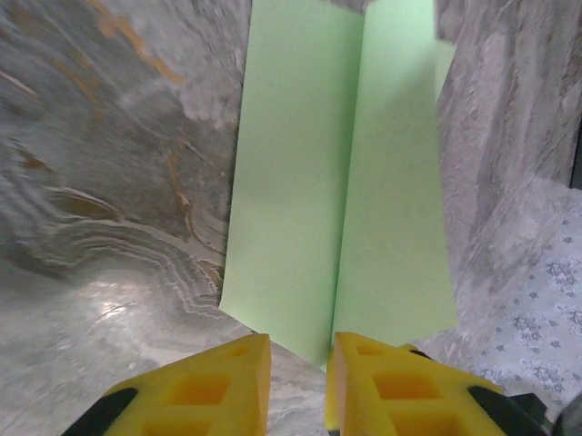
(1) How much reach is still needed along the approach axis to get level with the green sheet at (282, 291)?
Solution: around 0.05 metres
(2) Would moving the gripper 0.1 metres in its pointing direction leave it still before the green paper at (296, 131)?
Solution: nope
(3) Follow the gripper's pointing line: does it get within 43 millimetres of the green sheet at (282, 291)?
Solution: yep
